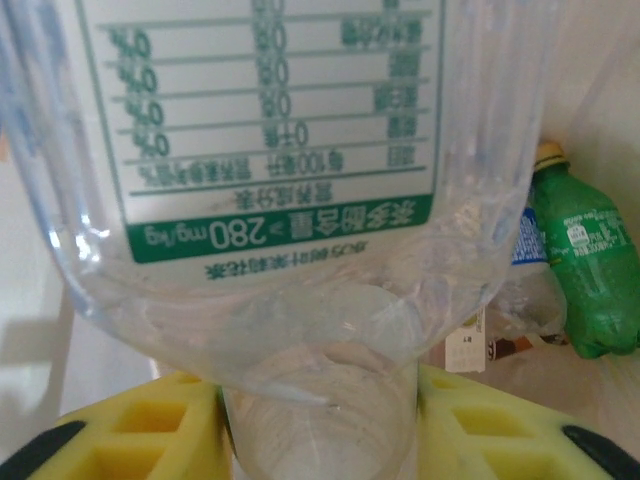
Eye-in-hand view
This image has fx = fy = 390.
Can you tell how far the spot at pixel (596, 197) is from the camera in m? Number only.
0.277
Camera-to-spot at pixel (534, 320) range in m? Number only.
0.262
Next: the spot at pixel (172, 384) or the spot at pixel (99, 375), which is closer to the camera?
spot at pixel (172, 384)
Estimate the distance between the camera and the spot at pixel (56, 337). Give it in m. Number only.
0.717
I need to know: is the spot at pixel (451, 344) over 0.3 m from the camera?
no
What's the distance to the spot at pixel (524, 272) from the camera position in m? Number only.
0.260
